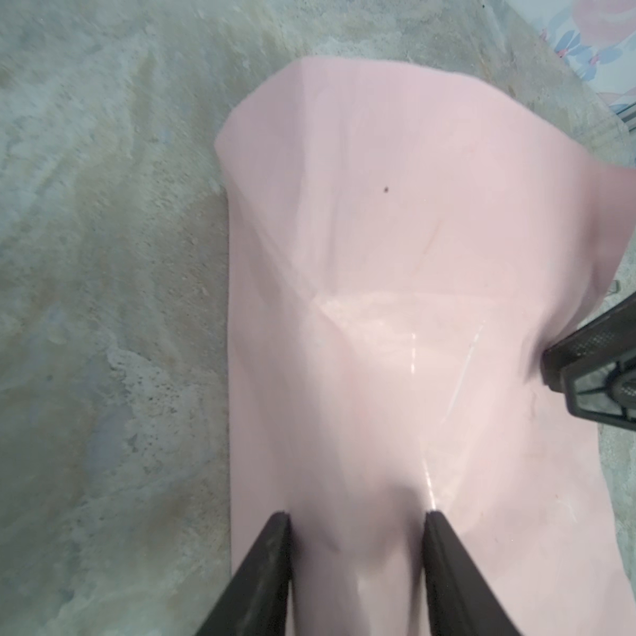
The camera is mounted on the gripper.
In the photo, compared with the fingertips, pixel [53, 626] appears lower.
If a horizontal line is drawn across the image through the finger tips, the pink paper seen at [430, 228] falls above it.
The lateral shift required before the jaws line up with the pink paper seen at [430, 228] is 18 mm right.
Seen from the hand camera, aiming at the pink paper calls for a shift up.
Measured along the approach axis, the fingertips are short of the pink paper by 26 mm.
